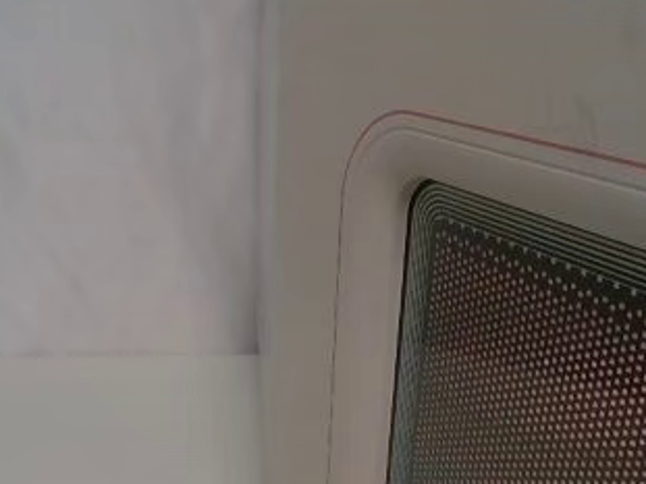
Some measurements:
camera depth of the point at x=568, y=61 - 15.9 centimeters
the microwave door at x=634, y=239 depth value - 15.4 centimeters
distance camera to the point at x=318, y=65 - 22.3 centimeters
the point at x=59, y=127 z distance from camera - 51.3 centimeters
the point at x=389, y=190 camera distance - 21.4 centimeters
